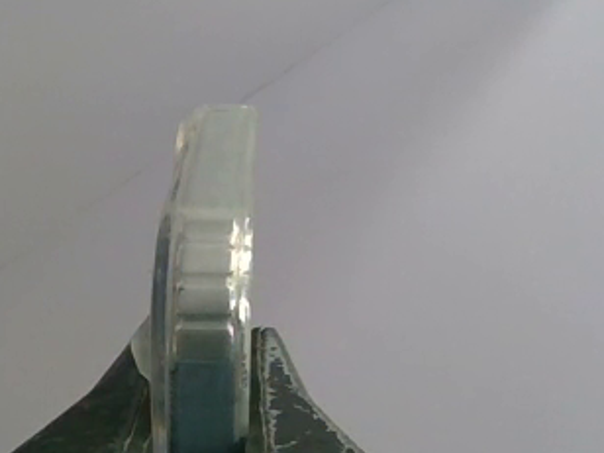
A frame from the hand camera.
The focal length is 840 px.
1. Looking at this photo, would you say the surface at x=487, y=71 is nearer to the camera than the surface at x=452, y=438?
No
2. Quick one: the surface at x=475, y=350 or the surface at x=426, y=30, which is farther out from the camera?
surface at x=426, y=30
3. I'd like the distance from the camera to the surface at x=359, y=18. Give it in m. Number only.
0.993
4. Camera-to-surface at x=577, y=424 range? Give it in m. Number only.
0.789
